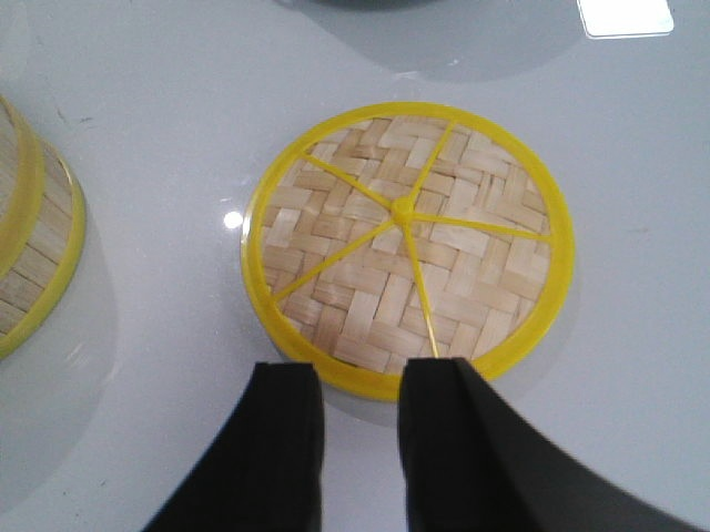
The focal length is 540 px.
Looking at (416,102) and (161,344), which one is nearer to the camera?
(161,344)

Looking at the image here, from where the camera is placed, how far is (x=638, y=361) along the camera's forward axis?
340mm

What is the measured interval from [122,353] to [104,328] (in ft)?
0.075

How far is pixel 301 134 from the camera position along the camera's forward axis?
40.8 cm

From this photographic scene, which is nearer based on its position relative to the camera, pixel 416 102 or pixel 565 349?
pixel 565 349

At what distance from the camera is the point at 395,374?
326 millimetres

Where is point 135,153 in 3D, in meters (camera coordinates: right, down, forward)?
(-0.169, -0.078, 0.431)

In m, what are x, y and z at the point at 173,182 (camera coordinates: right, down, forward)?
(-0.135, -0.054, 0.417)

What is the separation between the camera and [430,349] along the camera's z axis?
1.074 ft

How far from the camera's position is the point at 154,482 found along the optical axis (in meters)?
0.326

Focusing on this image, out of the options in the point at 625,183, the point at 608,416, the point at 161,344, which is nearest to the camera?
the point at 608,416

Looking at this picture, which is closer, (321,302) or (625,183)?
(321,302)

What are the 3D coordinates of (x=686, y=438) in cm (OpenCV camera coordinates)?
(19.4, 10.8, 32.0)

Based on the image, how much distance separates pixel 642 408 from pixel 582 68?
26.7 centimetres

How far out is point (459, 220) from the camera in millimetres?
350

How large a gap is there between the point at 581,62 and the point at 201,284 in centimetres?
34.5

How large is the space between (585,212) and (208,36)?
345 mm

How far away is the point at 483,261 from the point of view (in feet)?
1.122

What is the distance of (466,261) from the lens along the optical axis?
1.117 feet

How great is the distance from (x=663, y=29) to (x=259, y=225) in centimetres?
37.1

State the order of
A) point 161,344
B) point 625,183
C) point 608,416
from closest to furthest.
point 608,416 → point 161,344 → point 625,183

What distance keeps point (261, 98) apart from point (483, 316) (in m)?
0.254

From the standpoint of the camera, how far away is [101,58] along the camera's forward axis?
1.564ft
